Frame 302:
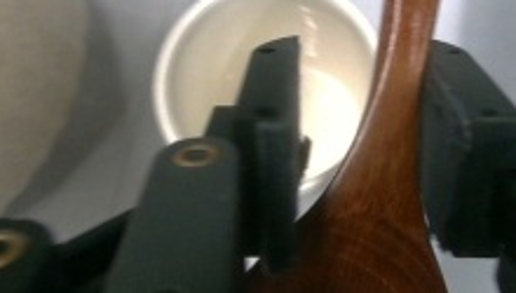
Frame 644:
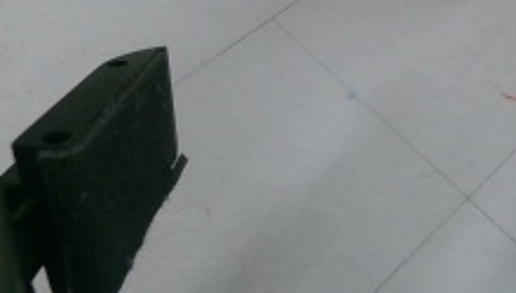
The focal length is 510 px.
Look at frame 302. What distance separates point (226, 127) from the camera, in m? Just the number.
0.089
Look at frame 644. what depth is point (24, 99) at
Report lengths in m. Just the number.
0.176
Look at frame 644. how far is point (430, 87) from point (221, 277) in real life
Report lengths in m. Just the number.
0.091
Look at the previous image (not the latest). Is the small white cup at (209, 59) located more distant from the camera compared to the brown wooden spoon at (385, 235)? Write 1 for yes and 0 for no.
1
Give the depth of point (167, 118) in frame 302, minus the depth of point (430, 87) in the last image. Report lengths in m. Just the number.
-0.028
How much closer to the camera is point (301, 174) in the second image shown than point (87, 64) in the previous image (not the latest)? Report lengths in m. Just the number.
0.066
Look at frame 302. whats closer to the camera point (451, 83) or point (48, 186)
point (451, 83)
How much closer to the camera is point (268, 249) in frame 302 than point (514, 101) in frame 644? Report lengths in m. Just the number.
0.081
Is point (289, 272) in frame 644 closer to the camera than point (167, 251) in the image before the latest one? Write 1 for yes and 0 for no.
0
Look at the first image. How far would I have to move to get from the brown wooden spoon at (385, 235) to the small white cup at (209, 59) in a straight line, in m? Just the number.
0.087
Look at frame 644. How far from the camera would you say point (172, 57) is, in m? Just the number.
0.181
